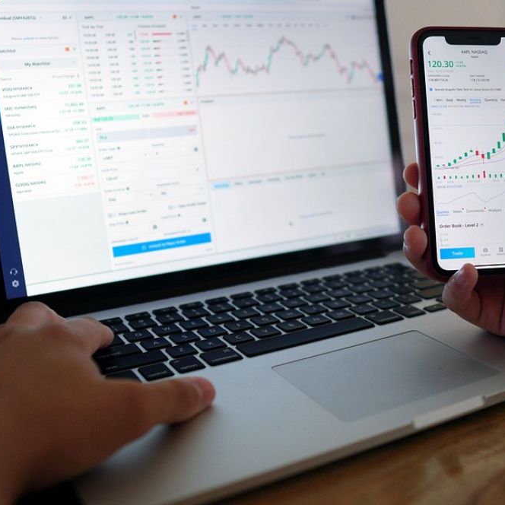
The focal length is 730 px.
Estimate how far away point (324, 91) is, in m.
0.580
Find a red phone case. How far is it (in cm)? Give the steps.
Position in the image: (424, 164)
Edges: (449, 26), (481, 275)
Size in the image = √((481 − 449)² + (275 − 26)²) = 251 px
True size ≈ 15.5 cm
Depth = focal length × true size / size in the image = 730 × 15.5 / 251 = 45.1 cm
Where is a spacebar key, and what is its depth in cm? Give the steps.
Position in the image: (302, 337)
Edges: (240, 351), (373, 325)
Size in the image = √((373 − 240)² + (351 − 325)²) = 136 px
True size ≈ 8.0 cm
Depth = focal length × true size / size in the image = 730 × 8.0 / 136 = 42.9 cm
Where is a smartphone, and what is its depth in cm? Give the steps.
Position in the image: (478, 150)
Edges: (464, 27), (491, 273)
Size in the image = √((491 − 464)² + (273 − 27)²) = 247 px
True size ≈ 15.4 cm
Depth = focal length × true size / size in the image = 730 × 15.4 / 247 = 45.5 cm
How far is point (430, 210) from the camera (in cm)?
45.0
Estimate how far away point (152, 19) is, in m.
0.516
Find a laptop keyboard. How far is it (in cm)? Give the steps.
Position in the image: (263, 322)
Edges: (94, 357), (442, 284)
Size in the image = √((442 − 94)² + (357 − 284)²) = 356 px
True size ≈ 22.3 cm
Depth = focal length × true size / size in the image = 730 × 22.3 / 356 = 45.7 cm
